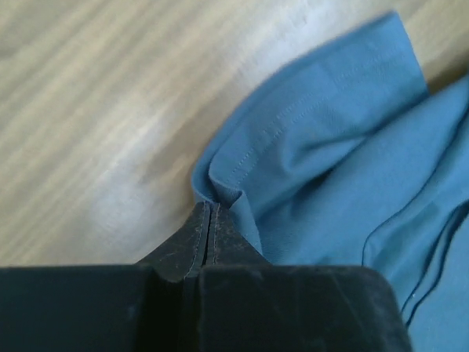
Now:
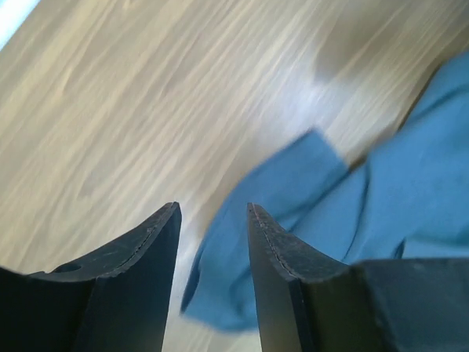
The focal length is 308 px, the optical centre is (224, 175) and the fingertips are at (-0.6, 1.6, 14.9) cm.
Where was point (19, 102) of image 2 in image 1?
out of view
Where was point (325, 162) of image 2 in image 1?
[398, 70]
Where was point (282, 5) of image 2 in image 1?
out of view
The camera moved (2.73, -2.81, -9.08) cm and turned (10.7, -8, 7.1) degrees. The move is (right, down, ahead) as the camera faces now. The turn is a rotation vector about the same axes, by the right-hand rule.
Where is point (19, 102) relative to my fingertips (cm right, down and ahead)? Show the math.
Match in image 1: out of view, so can't triangulate
Depth ≈ 26.4 cm
Right of the camera ≈ -17.9 cm
Down from the camera ≈ -6.4 cm
Offset = (right, down, depth) − fingertips = (-17.9, -6.4, 26.4) − (-0.6, 1.6, 14.9) = (-17.3, -8.0, 11.5) cm
Between the fingers? no
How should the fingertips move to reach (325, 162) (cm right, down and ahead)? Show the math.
Match in image 1: (398, 70)
Lens distortion: small
Corrected for the turn = (398, 70) rotated by (-10.7, 8, -7.1) degrees = (436, 101)
Disparity in x = 436 − 325 = 111 px
Pixels from centre = 436 − 224 = 212 px
Depth = (focal length × move right − pixels from centre × move ahead) ÷ disparity = (308 × 2.73 − 212 × (-9.08)) ÷ 111 = (840.84 − (-1924.96)) ÷ 111 = 2765.8 ÷ 111 = 24.9 cm
Right of the camera = (x − centre x) × depth ÷ focal length = (325 − 224) × 24.9 ÷ 308 = 8.2 cm
Down from the camera = (y − centre y) × depth ÷ focal length = (162 − 175) × 24.9 ÷ 308 = -1.1 cm
Offset = (right, down, depth) − fingertips = (8.2, -1.1, 24.9) − (-0.6, 1.6, 14.9) = (8.8, -2.7, 10.0) cm
Between the fingers? no
